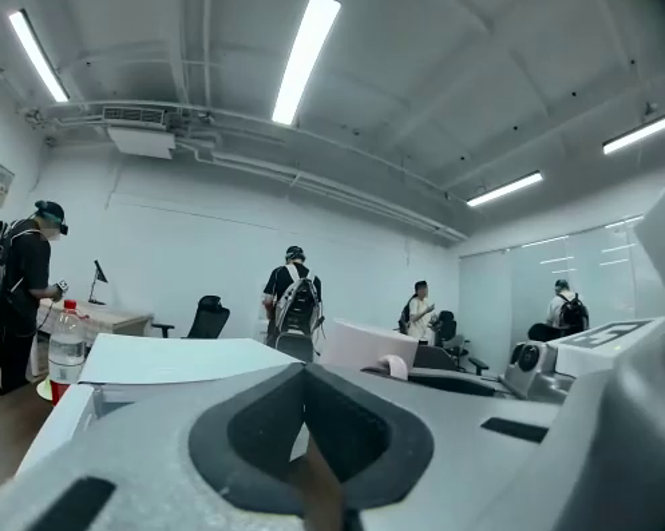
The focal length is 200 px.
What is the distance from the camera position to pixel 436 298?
13.046 ft

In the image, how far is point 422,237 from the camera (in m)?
4.072

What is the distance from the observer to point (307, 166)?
288.1 cm

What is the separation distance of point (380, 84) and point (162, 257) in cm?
346.9

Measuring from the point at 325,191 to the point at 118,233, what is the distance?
2897 millimetres

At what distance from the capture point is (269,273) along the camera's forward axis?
8.570 feet

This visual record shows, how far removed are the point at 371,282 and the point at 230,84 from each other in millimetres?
3432

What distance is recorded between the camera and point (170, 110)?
5.404ft

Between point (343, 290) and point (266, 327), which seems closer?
point (266, 327)

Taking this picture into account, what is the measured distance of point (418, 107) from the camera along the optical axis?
7.223 feet

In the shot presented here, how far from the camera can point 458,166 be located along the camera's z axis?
10.753ft

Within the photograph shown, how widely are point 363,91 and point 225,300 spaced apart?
3.177 meters

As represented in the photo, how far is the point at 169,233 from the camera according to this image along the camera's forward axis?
2075 mm

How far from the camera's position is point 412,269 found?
3769 mm

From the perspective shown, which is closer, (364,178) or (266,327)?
(266,327)

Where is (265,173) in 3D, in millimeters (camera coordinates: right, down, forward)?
(-832, -1195, 2355)

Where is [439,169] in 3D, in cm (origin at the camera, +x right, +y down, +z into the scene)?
(203.8, -177.4, 343.9)

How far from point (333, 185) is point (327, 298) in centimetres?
159.8

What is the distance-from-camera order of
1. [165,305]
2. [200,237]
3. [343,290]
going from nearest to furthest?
[165,305] < [200,237] < [343,290]

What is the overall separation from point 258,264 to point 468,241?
4.316m

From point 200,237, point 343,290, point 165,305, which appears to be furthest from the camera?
point 343,290

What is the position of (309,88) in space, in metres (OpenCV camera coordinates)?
(-0.209, -2.198, 2.028)

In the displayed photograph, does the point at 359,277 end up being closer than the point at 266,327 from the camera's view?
No
